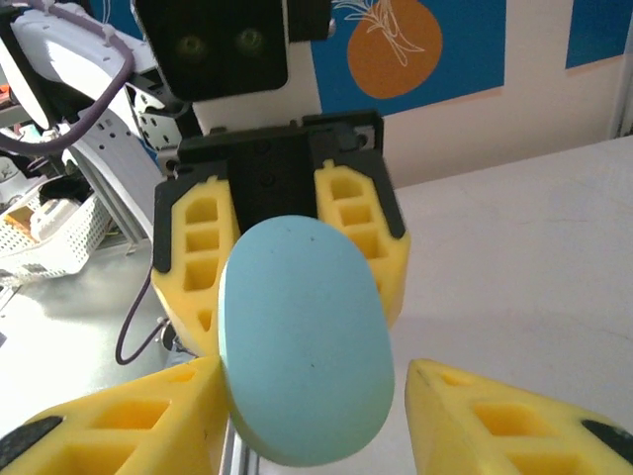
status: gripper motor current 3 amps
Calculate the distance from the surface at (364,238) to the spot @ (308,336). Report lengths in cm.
5.3 cm
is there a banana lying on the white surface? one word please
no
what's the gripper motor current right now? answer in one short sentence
the gripper motor current is 3 amps.
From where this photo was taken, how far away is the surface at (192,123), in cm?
22.5 cm
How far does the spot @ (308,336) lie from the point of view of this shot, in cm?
7.8 cm
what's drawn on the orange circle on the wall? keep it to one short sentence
it has thin white line art drawn on it.
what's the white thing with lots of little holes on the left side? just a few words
a white plastic basket
